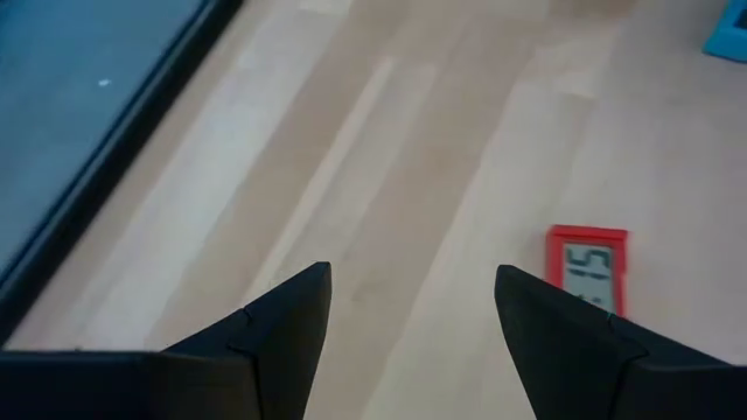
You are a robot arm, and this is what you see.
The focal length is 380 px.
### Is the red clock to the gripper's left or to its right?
Right!

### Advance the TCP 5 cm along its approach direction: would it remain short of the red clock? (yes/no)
yes

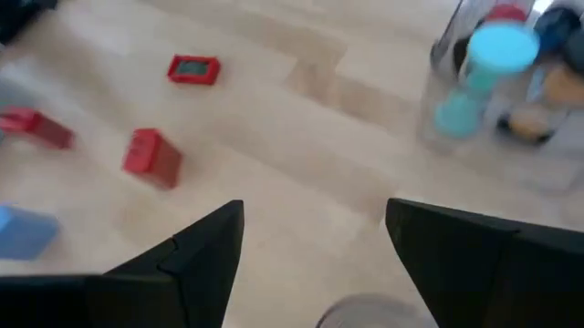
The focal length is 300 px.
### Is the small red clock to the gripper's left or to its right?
Left!

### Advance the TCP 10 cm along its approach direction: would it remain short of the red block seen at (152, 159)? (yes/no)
yes

